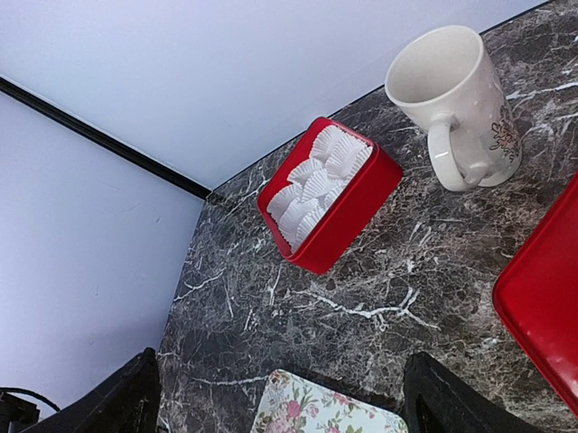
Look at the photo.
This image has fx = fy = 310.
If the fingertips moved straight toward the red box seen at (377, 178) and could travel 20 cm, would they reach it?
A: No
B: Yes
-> A
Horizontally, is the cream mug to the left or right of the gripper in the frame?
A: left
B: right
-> B
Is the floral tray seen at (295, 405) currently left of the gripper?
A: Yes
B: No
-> B
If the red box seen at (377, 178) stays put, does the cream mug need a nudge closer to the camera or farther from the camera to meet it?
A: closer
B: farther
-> B
